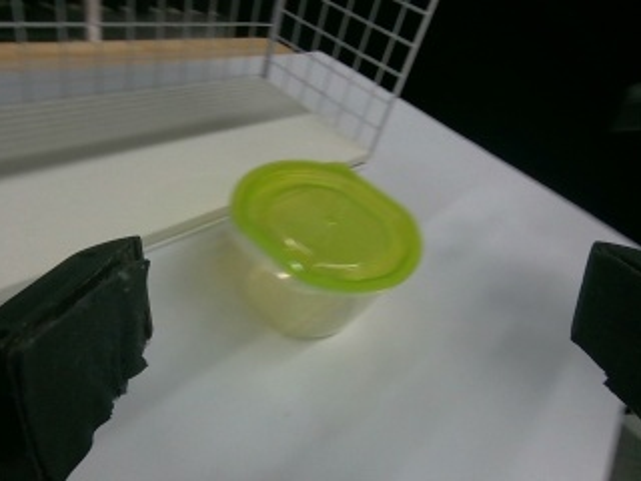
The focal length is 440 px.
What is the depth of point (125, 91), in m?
0.36
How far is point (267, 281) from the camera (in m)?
0.27
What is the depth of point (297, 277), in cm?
19.5
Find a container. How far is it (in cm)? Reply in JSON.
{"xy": [325, 235], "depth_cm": 23.0}
